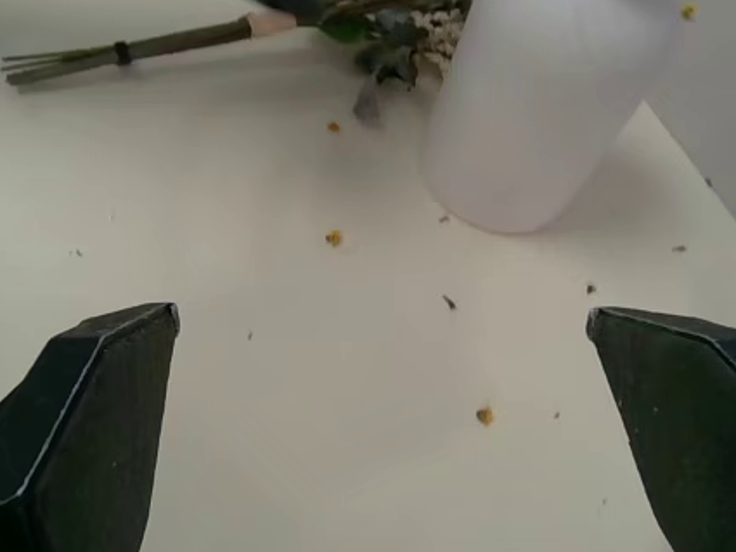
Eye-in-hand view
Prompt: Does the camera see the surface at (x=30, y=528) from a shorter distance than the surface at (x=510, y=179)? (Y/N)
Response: Y

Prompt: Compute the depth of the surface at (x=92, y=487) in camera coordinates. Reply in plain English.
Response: Along the camera's viewing axis, the surface at (x=92, y=487) is 0.07 meters out.

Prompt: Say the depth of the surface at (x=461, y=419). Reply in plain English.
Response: The distance between the lens and the surface at (x=461, y=419) is 0.28 meters.

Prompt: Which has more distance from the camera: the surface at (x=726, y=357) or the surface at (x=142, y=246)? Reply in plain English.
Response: For the surface at (x=142, y=246) versus the surface at (x=726, y=357), the deeper object is the surface at (x=142, y=246).

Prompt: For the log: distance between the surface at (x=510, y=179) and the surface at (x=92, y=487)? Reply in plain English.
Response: The 3D distance between the surface at (x=510, y=179) and the surface at (x=92, y=487) comes to 0.25 meters.

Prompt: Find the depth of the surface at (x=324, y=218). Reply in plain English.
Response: The estimated depth of the surface at (x=324, y=218) from the camera is 0.31 meters.

